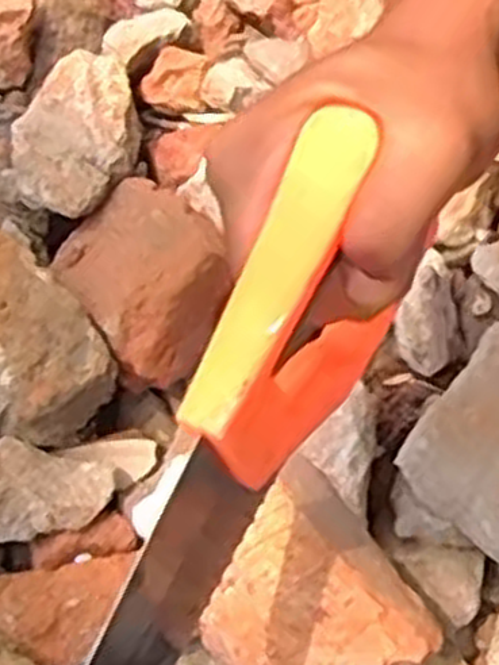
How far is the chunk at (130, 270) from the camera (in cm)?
48.3
